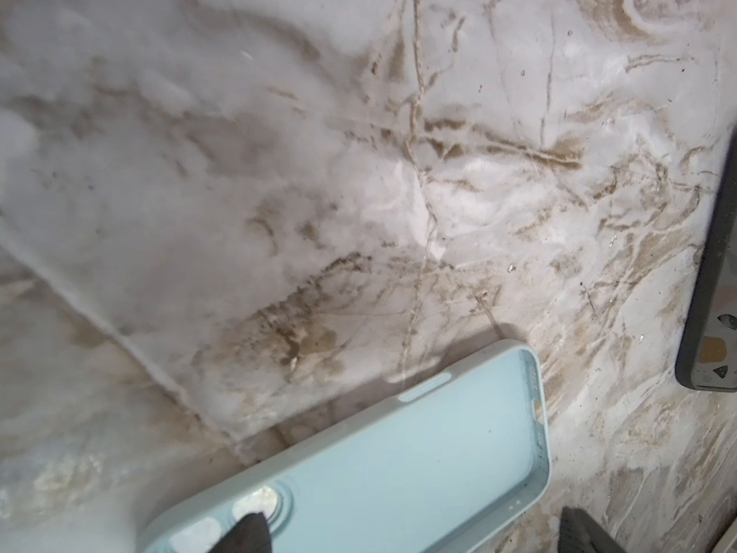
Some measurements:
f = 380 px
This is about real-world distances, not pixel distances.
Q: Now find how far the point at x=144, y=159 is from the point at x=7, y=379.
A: ~5.8 centimeters
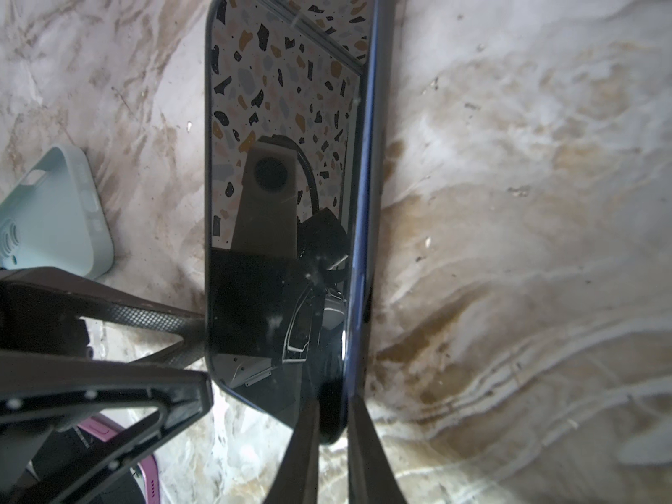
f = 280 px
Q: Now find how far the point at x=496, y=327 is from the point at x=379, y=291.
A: ~3.7 centimeters
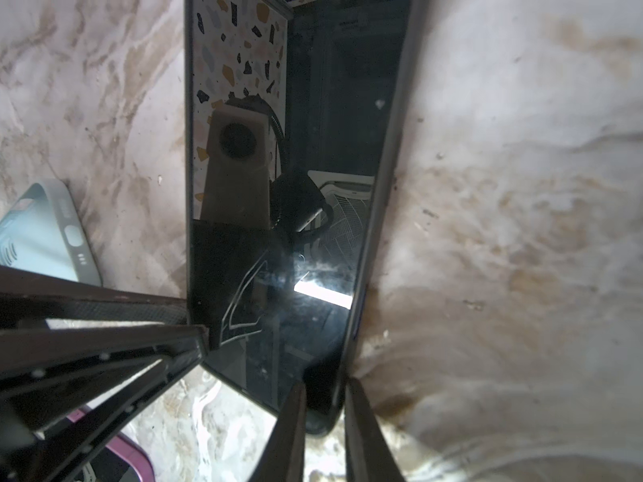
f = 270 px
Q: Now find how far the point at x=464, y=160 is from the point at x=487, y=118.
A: ~1.0 centimeters
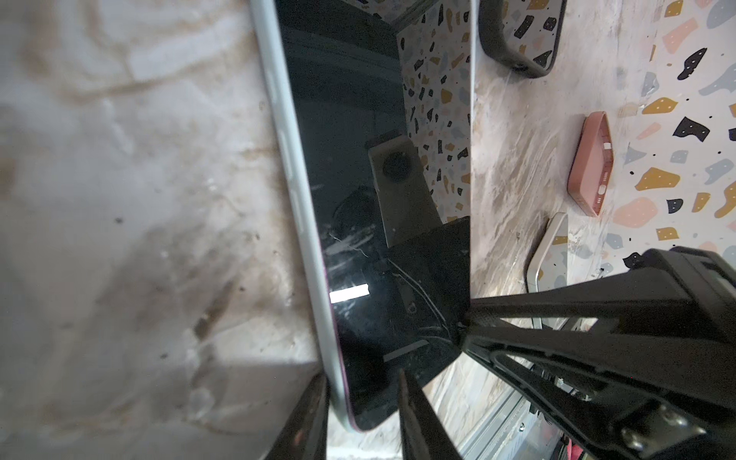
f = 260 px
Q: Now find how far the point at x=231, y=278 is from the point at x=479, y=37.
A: ~13.8 centimeters
